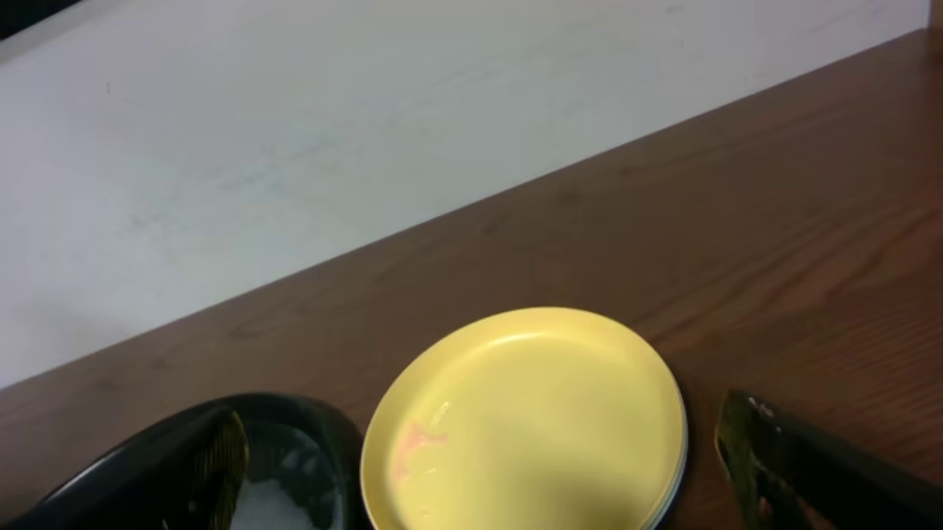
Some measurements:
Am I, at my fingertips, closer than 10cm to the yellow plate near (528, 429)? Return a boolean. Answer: False
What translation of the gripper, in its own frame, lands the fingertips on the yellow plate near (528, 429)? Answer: 3.6cm right, 14.3cm down, 15.3cm forward
